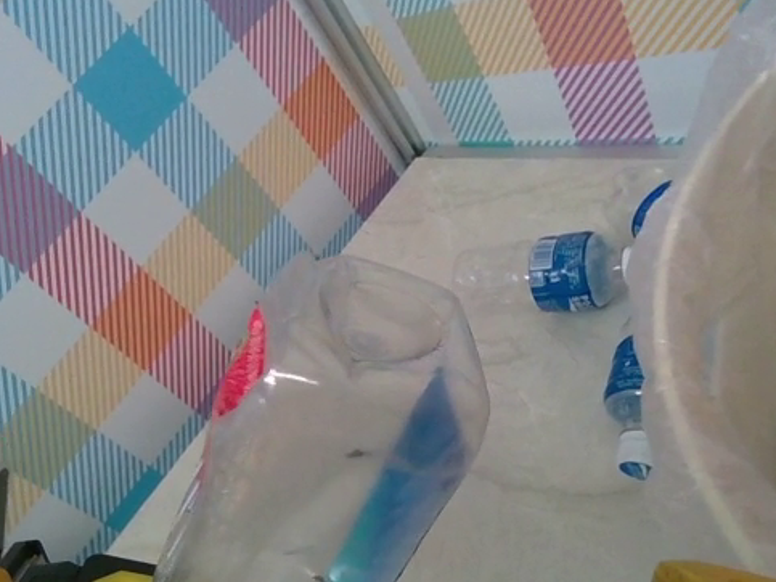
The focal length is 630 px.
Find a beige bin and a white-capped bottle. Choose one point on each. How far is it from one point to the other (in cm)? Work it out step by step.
Beige bin: pixel (739, 278), depth ≈ 17.7 cm
White-capped bottle: pixel (558, 272), depth ≈ 49.4 cm
Gap in the image plane ≈ 8.3 cm
Depth gap = 49.4 − 17.7 = 31.7 cm
Total distance = √(gap in the image plane² + depth gap²) = √(8.3² + 31.7²) = 32.8 cm
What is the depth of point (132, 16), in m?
0.64
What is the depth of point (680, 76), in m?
0.56
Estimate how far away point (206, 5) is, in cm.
68.1
